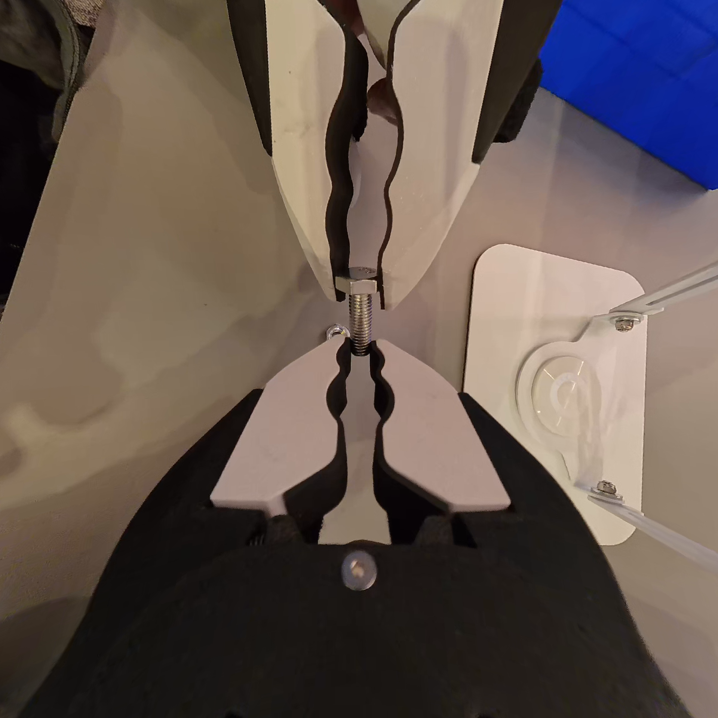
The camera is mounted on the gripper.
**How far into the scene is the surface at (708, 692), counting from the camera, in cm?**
~25.5 cm

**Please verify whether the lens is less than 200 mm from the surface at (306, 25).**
Yes

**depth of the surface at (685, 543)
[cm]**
~14.9 cm

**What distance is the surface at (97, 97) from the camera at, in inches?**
~7.5 in

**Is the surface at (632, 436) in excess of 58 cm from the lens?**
No

